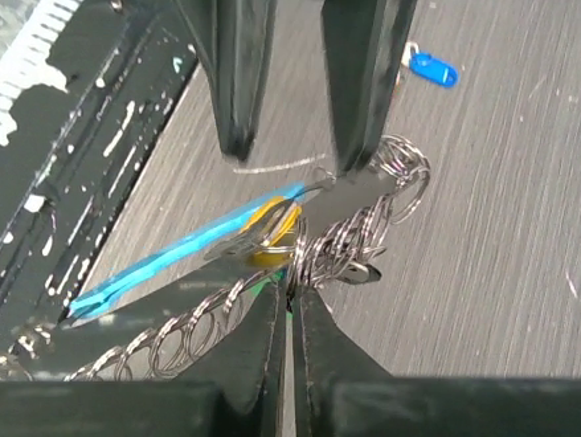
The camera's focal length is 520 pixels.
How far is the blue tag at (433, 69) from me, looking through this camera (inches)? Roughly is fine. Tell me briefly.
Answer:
The distance from the camera to the blue tag at (433, 69) is 19in.
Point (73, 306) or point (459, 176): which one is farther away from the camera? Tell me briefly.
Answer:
For point (73, 306) versus point (459, 176), the deeper object is point (459, 176).
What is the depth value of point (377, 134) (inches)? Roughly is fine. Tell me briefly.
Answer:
The z-distance from the camera to point (377, 134) is 5in.
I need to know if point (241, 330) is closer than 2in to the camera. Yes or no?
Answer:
no
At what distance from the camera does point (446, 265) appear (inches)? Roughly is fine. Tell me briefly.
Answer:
The camera sees point (446, 265) at a depth of 17in.
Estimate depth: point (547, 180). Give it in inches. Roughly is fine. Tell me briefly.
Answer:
Point (547, 180) lies at roughly 19in from the camera.
